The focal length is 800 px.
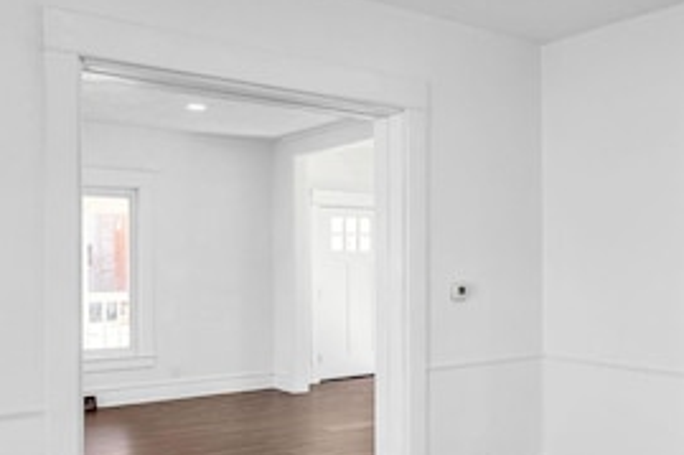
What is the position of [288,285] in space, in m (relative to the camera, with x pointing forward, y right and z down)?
(8.54, -0.51, 0.63)

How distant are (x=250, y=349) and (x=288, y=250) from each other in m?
1.13

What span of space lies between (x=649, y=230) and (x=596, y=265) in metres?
0.41

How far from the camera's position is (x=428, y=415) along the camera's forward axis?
414 cm

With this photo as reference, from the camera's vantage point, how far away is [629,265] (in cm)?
410

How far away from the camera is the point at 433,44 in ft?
14.0

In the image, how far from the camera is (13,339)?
3.13 meters

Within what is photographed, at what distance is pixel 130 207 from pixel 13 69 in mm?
5106

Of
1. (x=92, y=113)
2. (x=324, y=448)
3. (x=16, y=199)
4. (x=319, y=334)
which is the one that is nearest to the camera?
(x=16, y=199)

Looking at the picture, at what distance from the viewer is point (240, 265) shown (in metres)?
8.68

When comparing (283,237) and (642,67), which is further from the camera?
(283,237)

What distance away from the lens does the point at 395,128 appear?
419cm

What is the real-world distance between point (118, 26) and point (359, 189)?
6.27m

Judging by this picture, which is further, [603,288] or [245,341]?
[245,341]

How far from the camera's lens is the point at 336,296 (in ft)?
31.2

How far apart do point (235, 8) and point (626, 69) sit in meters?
2.02

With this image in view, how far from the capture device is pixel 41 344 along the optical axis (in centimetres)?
317

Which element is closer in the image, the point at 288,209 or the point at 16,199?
the point at 16,199

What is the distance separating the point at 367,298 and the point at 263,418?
2913 mm

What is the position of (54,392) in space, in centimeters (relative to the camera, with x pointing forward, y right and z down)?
(317, -105, 63)

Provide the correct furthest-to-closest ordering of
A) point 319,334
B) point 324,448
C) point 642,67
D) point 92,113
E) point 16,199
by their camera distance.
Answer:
point 319,334 > point 92,113 > point 324,448 > point 642,67 > point 16,199

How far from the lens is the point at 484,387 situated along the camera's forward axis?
14.3 ft

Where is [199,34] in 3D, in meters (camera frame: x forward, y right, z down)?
(3.57, -0.57, -0.80)
